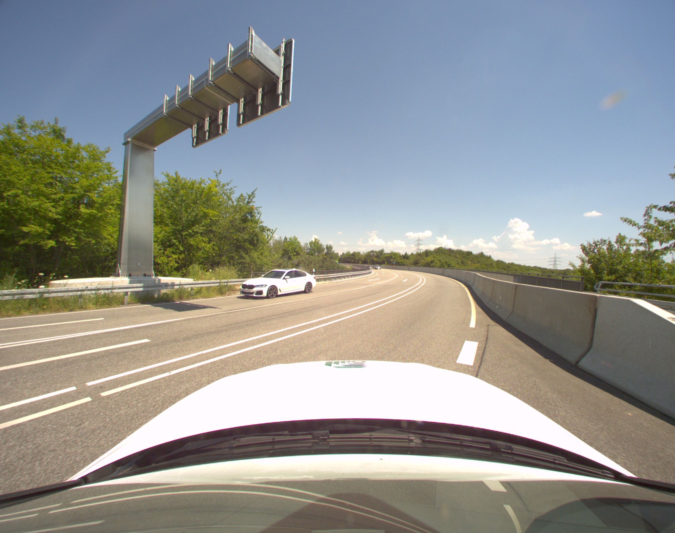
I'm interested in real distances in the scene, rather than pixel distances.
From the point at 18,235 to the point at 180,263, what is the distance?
10418mm

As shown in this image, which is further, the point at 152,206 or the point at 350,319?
the point at 152,206

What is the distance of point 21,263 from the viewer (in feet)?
38.4

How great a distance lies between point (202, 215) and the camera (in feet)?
62.1

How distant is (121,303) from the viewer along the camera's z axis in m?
10.6

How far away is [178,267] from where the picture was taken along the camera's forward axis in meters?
18.6

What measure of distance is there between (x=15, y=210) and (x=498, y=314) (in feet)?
58.4

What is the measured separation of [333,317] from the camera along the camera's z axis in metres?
8.00

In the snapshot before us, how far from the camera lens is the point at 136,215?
12.4 m

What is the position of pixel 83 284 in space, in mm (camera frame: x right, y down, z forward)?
(-10887, 828, 10640)

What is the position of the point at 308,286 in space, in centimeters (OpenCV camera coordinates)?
(-205, 133, 1548)

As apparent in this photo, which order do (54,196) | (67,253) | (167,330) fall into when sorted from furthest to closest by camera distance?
(67,253), (54,196), (167,330)

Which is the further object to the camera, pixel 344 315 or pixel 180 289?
pixel 180 289

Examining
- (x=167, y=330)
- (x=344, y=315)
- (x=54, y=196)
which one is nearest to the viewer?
(x=167, y=330)

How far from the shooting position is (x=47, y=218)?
10836mm

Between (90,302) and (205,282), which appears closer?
(90,302)

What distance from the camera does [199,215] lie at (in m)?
18.8

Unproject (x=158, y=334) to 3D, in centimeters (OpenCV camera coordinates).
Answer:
(-439, 163, 604)

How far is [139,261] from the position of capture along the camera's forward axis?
1259cm

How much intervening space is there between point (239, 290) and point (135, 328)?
8646 millimetres

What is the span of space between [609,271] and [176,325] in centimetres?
1800

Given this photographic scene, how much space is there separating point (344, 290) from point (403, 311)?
877 centimetres

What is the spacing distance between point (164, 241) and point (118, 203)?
578 centimetres
